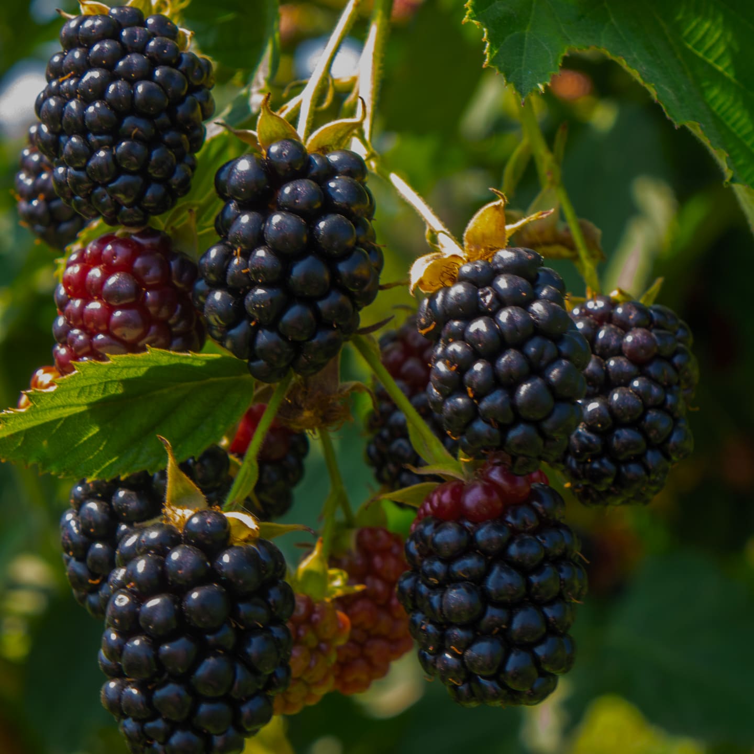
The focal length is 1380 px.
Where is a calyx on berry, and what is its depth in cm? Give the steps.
Pixel: (474, 247)
Edge pixels: (410, 288), (550, 210)
Apparent span = sqrt((550 - 410)**2 + (288 - 210)**2) = 160 px
Actual span ~ 1.8 cm
Depth = focal length * actual span / apparent span = 1380 * 1.8 / 160 = 15.5 cm
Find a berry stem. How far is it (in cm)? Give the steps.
Pixel: (562, 193)
Edge pixels: (524, 100), (598, 292)
Apparent span = sqrt((598 - 524)**2 + (292 - 100)**2) = 206 px
Actual span ~ 2.7 cm
Depth = focal length * actual span / apparent span = 1380 * 2.7 / 206 = 18.1 cm
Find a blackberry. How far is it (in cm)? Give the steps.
Pixel: (492, 587)
Edge pixels: (490, 463), (497, 705)
Apparent span = sqrt((497 - 490)**2 + (705 - 463)**2) = 242 px
Actual span ~ 2.6 cm
Depth = focal length * actual span / apparent span = 1380 * 2.6 / 242 = 14.8 cm
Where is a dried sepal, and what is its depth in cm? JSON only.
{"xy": [336, 133], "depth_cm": 15.4}
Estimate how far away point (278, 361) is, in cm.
14.4
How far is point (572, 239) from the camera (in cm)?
18.0
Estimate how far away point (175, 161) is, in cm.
15.7
